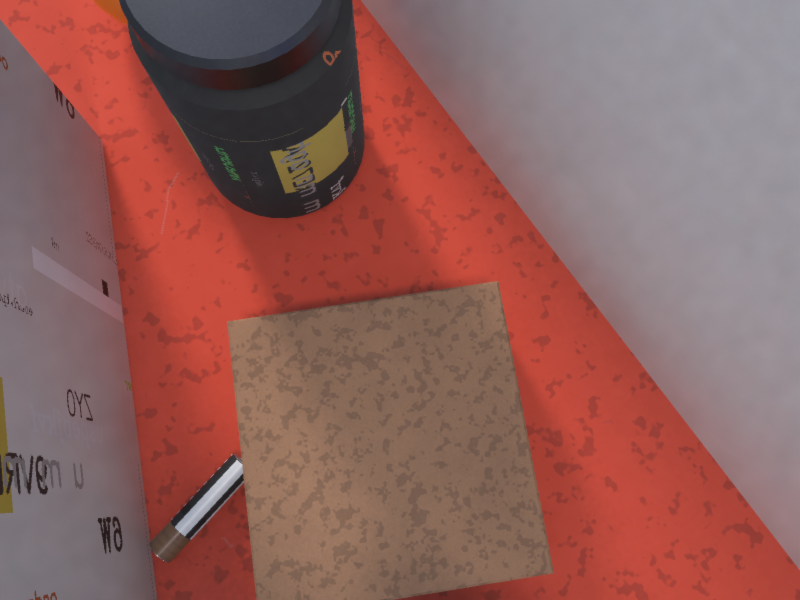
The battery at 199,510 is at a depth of 28.9 cm.
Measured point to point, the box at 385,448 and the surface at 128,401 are 10.5 cm apart.
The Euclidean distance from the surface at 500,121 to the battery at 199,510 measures 18.1 cm.
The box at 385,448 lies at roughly 26.8 cm from the camera.
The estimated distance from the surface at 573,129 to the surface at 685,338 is 8.0 cm.
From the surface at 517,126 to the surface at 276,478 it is 14.9 cm.
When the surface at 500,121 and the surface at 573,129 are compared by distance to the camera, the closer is the surface at 573,129.
